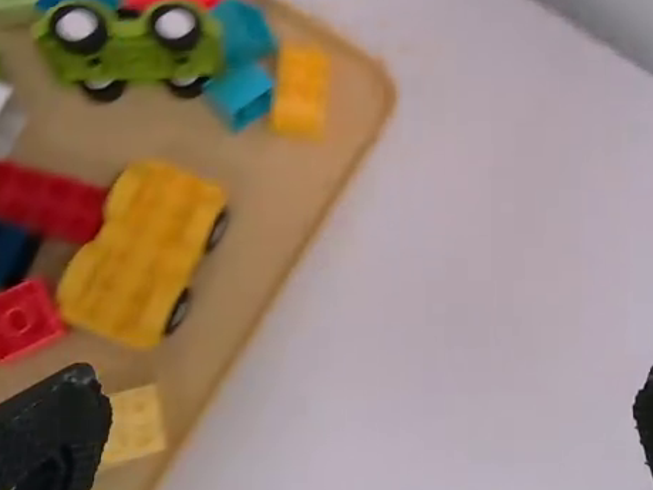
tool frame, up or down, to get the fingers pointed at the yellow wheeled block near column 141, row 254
Down.
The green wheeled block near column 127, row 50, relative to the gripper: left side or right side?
Left.
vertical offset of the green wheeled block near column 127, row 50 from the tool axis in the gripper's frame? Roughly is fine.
1 cm up.
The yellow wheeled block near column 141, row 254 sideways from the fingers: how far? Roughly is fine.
12 cm left.
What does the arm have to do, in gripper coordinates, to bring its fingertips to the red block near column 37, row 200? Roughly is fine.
17 cm left / 6 cm down / 19 cm forward.
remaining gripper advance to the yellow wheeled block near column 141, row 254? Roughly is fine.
18 cm.
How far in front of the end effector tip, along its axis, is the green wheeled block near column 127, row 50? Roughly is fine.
23 cm.
